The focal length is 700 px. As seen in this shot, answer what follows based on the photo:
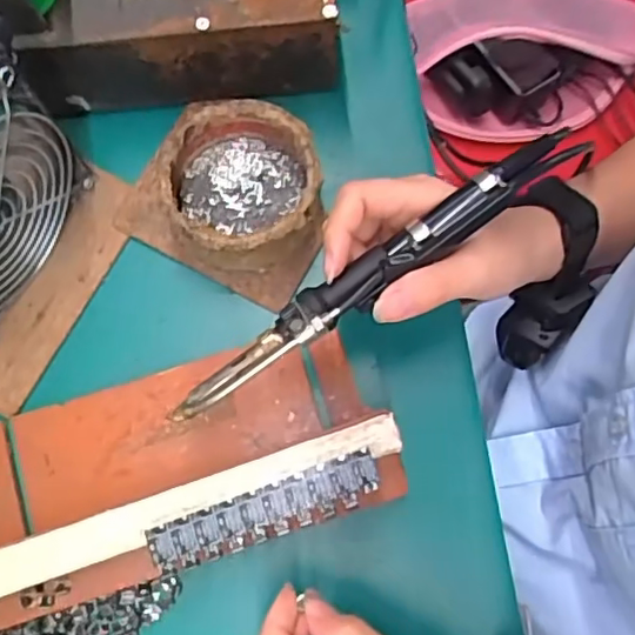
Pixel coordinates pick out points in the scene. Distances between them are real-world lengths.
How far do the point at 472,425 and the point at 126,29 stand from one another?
274mm

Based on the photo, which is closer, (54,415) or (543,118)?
(54,415)

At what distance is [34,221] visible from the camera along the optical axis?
36.3cm

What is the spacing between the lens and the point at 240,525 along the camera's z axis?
323 mm

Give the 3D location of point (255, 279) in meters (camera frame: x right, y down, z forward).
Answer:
(-0.034, -0.021, 0.389)

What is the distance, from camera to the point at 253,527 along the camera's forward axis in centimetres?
32.2

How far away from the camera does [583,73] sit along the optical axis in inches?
27.72

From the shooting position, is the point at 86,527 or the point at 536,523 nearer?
the point at 86,527

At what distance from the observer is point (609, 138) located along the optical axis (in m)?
0.73

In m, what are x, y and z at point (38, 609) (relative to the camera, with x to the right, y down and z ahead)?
(-0.137, 0.143, 0.345)

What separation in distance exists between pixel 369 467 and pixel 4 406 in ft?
0.65

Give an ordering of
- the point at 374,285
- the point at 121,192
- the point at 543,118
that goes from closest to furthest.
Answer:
the point at 374,285 < the point at 121,192 < the point at 543,118

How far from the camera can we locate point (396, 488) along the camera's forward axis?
0.35 m

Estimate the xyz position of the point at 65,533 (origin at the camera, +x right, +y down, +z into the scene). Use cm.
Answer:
(-11.7, 10.0, 32.7)

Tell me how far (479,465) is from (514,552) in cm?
7.8

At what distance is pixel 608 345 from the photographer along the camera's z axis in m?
0.35

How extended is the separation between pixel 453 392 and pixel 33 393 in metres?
0.23

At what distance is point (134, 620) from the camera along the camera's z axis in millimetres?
348

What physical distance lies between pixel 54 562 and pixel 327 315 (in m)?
0.17

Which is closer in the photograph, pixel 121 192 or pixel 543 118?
pixel 121 192

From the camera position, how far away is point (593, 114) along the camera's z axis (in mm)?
700

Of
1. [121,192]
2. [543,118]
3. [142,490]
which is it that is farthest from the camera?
[543,118]

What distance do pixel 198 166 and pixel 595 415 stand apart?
0.26m
